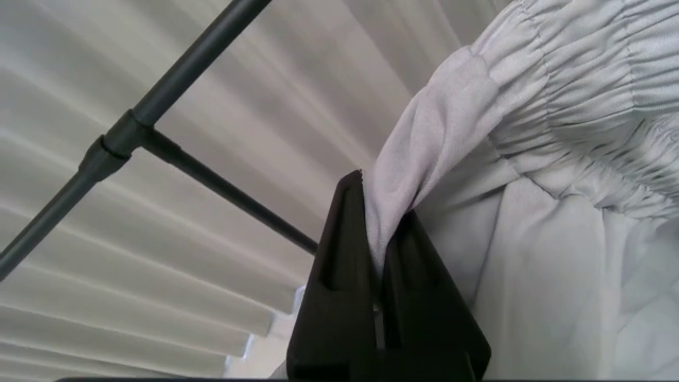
[request] What is the Euclidean distance between the spot at x=50, y=29 and the spot at x=69, y=165? Use inches. Digits only.
[reply] 13.1
[request] i need the depth for the spot at x=148, y=178
Use inches. Digits only.
[reply] 39.7
[request] Find the distance between the spot at x=50, y=29 and the camera. Use inches. Digits only.
[reply] 28.9
[request] In this image, which is closer: the spot at x=112, y=91 or the spot at x=101, y=359?
[reply] spot at x=112, y=91
[request] Please determine how far apart the spot at x=112, y=91 and the spot at x=50, y=322 are. Use inches. Digits only.
[reply] 34.6
[request] am i right that the spot at x=50, y=322 is further from camera than the spot at x=69, y=165
(Y/N)
[reply] Y
